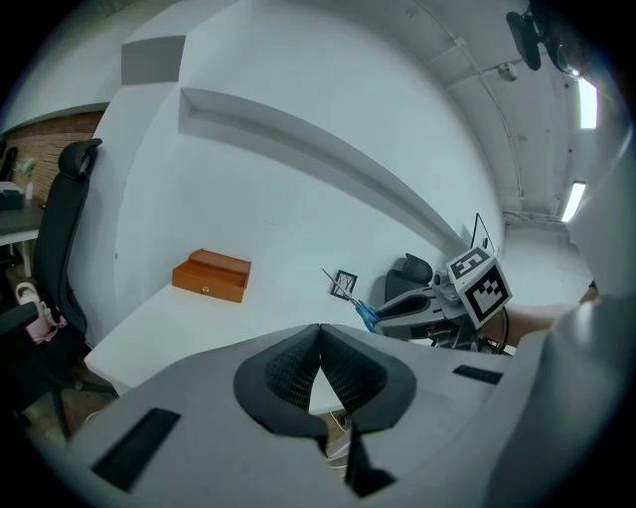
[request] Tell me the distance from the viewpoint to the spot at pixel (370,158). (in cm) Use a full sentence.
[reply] The camera sees the spot at pixel (370,158) at a depth of 67.7 cm.
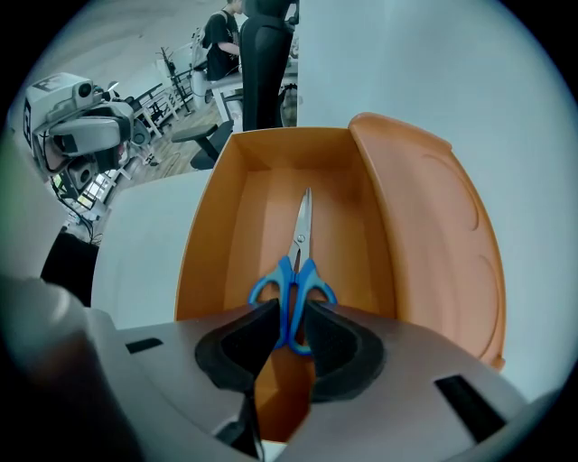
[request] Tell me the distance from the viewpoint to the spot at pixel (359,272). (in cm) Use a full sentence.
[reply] The camera sees the spot at pixel (359,272) at a depth of 12.3 cm.
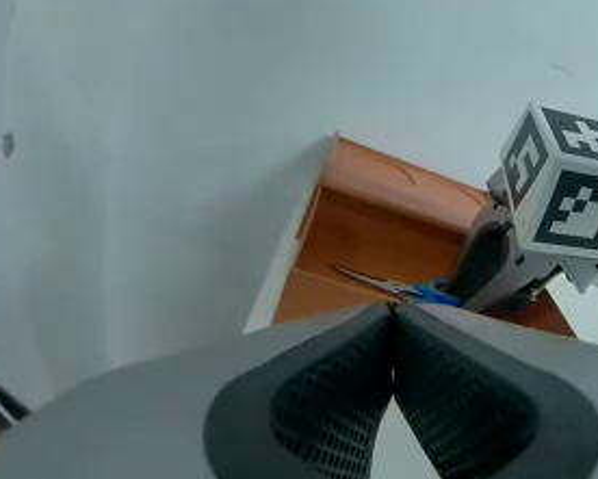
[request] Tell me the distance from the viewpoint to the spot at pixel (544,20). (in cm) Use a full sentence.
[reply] The camera sees the spot at pixel (544,20) at a depth of 28.8 cm.
